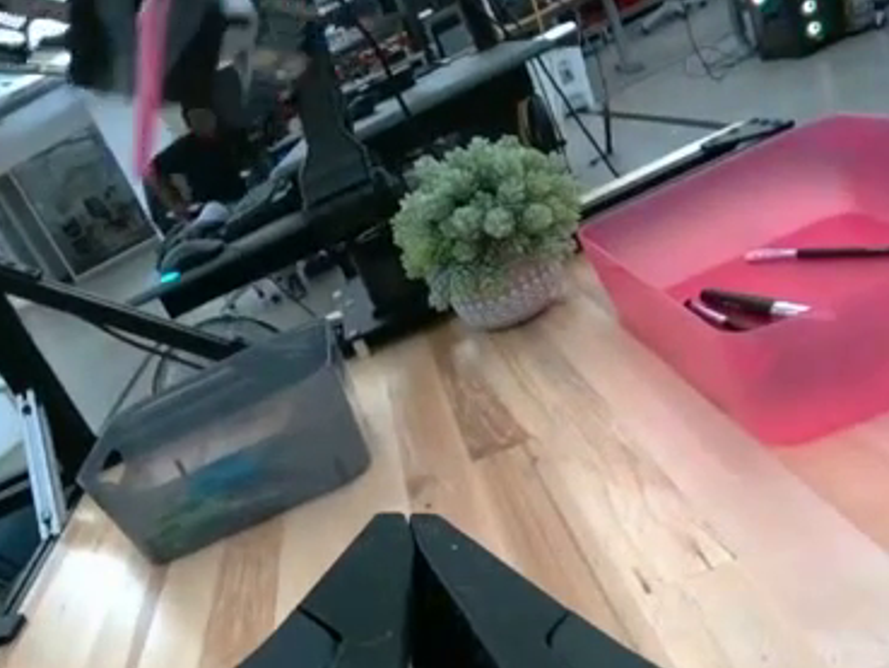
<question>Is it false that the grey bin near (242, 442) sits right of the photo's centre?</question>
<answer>yes</answer>
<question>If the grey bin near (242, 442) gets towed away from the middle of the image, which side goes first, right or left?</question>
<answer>left</answer>
